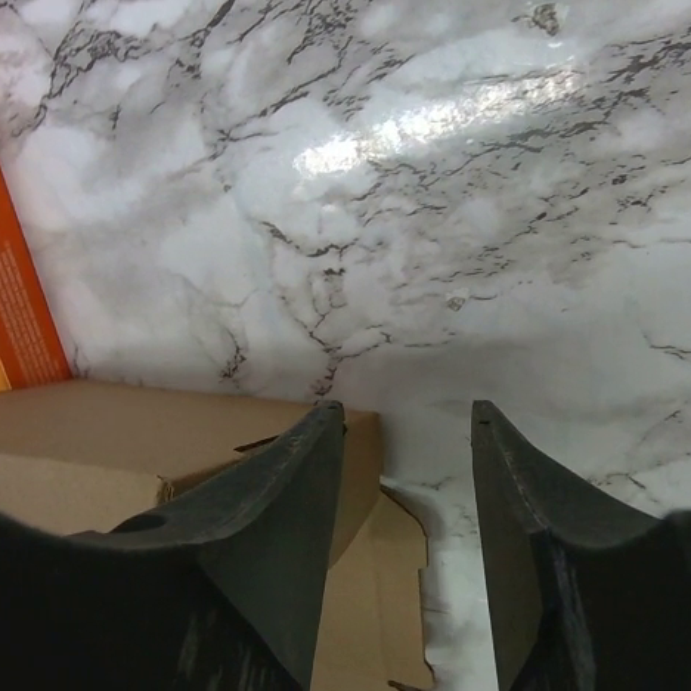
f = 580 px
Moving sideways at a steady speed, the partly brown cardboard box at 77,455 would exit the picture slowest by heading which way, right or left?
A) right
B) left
A

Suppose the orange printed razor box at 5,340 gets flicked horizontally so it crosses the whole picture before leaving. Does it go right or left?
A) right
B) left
A

